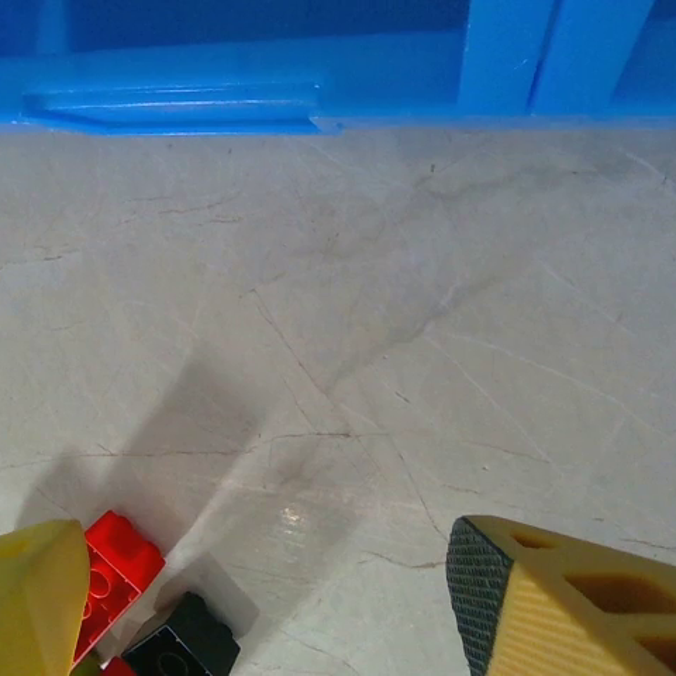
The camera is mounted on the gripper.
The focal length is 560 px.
Q1. If the goal is clearance from the red lego at (127, 562), is the correct sideways move for the gripper right or left?
A1. Right.

Q2. i'm wondering: would 40 millimeters forward leave the fingertips short of the small black plastic lego brick at (183, 641)?
A2. Yep.

Q3. gripper goes 35 millimeters forward, fingertips past the red lego at (127, 562)?
A3. Nope.

Q4. Should the gripper move to the right or to the left in order to pull away from the small black plastic lego brick at (183, 641)?
A4. Right.

